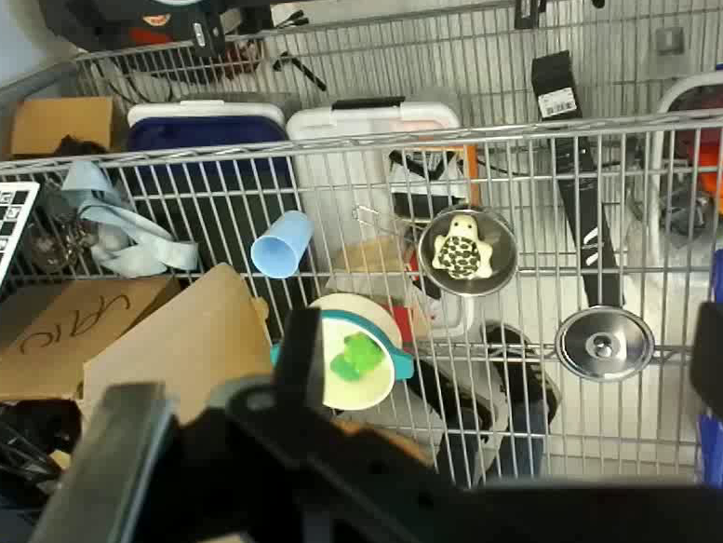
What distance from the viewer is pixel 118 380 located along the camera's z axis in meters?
0.652

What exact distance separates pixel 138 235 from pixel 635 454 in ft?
4.248

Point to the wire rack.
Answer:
(353, 144)

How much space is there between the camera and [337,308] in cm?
72.4

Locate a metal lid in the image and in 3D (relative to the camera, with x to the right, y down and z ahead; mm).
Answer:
(584,346), at (233, 79, 705)

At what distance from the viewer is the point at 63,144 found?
123.7 centimetres

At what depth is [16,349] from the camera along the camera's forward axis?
0.751 meters

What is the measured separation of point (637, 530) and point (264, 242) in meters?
0.612

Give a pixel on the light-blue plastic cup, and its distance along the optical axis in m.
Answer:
(282, 247), 0.686 m

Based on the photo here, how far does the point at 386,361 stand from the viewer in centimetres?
72.4

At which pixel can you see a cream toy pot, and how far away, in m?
(361, 397), 0.762 m

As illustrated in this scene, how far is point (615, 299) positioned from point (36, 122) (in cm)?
108.2

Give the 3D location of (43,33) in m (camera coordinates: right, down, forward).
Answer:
(-0.653, -0.491, 1.424)

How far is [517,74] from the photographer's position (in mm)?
1200

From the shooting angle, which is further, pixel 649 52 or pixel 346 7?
pixel 346 7

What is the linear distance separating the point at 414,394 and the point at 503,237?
986mm

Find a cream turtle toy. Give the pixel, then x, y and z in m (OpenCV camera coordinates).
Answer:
(461,252), at (0.097, -0.018, 0.660)

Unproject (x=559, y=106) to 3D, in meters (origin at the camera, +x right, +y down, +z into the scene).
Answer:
(0.307, -0.255, 1.040)

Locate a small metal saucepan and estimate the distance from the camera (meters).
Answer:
(502, 244), 0.648 meters

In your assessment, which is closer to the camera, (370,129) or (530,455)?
(370,129)

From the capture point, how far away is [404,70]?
4.226ft

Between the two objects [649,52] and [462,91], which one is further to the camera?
[462,91]

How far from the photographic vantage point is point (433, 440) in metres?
1.504
